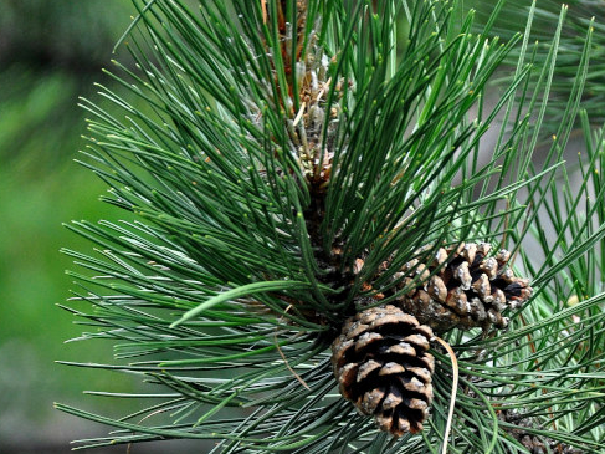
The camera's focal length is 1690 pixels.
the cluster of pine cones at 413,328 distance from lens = 650 mm
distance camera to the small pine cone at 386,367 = 633 mm
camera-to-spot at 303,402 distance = 699 mm
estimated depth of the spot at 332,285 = 665 mm
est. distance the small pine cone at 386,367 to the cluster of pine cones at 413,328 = 24 mm
